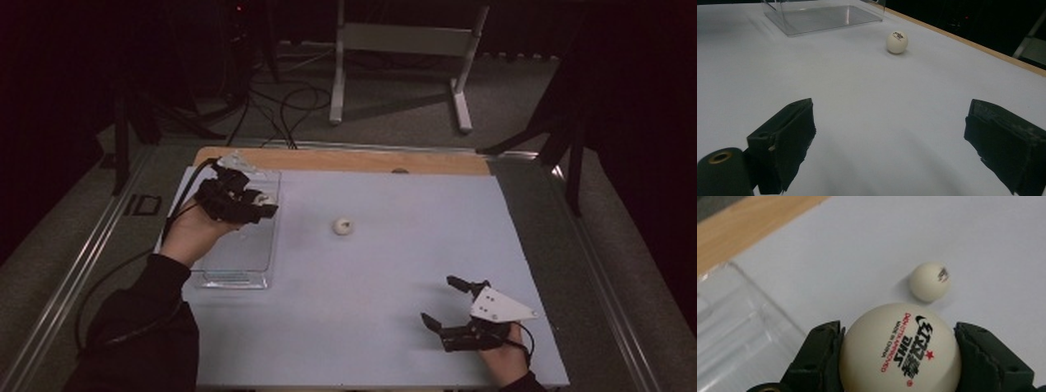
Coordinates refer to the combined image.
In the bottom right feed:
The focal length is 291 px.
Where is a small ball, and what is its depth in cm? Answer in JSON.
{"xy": [930, 280], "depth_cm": 27.9}
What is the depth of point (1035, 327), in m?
0.300
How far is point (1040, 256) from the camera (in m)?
0.341
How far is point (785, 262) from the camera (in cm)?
32.5
